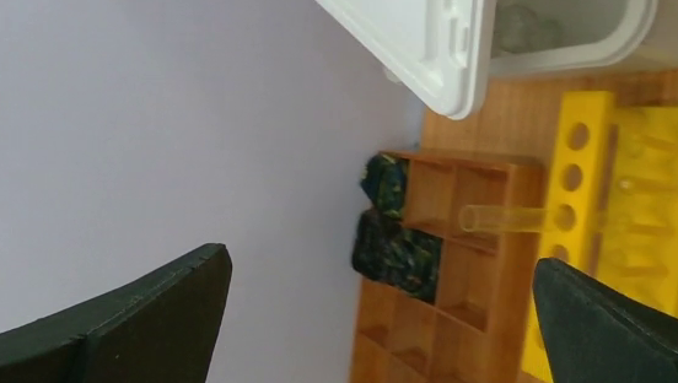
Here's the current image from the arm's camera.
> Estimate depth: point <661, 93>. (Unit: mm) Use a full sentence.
As far as I can tell, point <661, 93> is 424 mm from the camera.
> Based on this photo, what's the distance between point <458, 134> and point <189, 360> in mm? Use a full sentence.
The straight-line distance between point <458, 134> and point <189, 360> is 572 mm.
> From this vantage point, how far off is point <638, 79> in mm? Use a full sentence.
The camera's distance to point <638, 79> comes out to 445 mm.
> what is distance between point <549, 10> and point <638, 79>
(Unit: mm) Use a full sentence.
The Euclidean distance from point <549, 10> to point <638, 79> measures 135 mm.
